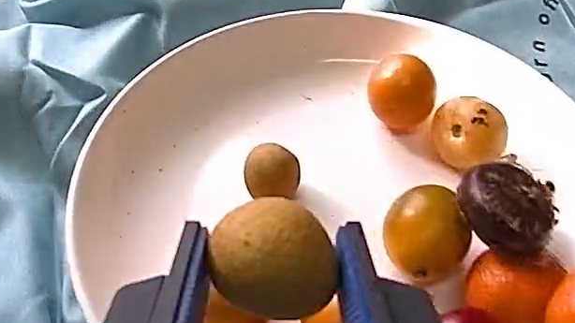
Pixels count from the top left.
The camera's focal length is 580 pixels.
Okay, so there's the yellow-brown round fruit seen at (x=272, y=257). Is the white plate seen at (x=177, y=115) farther from the camera than that, or closer?
farther

Is the yellow-brown round fruit seen at (x=272, y=257) broader than 0.04m?
no

Moving the white plate seen at (x=177, y=115) horizontally to reach the yellow-brown round fruit seen at (x=272, y=257): right or left?
right

quick one: in the image, would the white plate seen at (x=177, y=115) go down or up to get to the yellow-brown round fruit seen at (x=272, y=257)?
down

